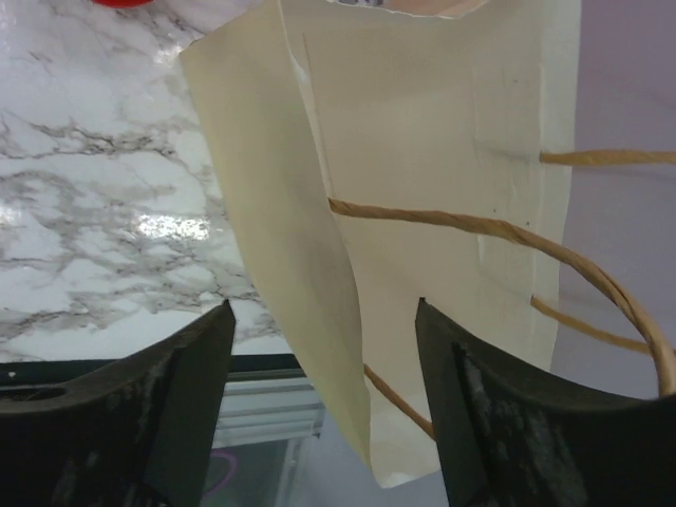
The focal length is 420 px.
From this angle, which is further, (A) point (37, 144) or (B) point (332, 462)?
(B) point (332, 462)

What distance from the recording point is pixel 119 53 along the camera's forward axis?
317 millimetres

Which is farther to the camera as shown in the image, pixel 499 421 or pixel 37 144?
pixel 37 144

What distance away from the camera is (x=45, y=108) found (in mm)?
310

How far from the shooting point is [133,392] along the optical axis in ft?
0.248

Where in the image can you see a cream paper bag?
(423,137)

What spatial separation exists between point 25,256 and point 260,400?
282mm

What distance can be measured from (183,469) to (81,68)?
1.080ft

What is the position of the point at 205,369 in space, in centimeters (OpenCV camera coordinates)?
(-3.7, 3.1, 11.2)

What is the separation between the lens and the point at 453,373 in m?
0.095

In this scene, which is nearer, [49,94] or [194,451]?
[194,451]

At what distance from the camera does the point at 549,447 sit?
5.4cm

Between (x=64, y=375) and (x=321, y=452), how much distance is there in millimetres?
304

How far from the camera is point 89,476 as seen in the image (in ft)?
0.210

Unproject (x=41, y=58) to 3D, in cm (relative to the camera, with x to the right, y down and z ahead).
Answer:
(-21.9, -14.4, 30.0)

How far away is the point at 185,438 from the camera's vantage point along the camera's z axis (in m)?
0.098

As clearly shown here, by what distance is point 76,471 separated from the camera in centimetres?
6.1
